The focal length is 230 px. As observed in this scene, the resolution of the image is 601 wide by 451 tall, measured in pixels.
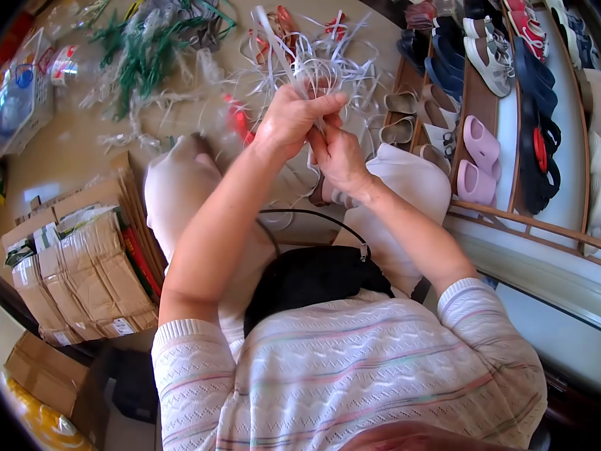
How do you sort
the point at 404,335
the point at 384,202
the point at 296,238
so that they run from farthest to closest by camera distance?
1. the point at 296,238
2. the point at 384,202
3. the point at 404,335

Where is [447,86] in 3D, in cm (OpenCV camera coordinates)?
(50.0, -47.4, 56.6)

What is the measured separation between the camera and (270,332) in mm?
222

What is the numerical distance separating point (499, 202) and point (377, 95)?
0.58 meters

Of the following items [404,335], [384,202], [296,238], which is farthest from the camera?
[296,238]

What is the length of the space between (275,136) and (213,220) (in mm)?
110

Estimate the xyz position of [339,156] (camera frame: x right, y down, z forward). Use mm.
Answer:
(46, -84, 269)

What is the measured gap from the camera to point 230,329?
0.32 meters

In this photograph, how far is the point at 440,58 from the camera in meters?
0.54

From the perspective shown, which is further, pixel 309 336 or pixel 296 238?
pixel 296 238

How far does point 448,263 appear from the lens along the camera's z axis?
27.0 centimetres

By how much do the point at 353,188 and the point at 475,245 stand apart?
56.1cm

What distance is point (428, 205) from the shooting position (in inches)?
15.63

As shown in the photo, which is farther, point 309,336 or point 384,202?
point 384,202

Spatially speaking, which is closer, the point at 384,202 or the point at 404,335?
the point at 404,335

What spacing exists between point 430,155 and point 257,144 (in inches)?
22.48

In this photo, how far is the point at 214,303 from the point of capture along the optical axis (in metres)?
0.25

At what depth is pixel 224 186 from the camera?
238 millimetres

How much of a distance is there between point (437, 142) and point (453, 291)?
0.55 m

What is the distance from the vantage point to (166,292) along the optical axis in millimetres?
224

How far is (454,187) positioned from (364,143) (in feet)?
1.35

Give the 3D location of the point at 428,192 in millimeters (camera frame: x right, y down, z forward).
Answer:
(243, -62, 392)

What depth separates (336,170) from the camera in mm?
278
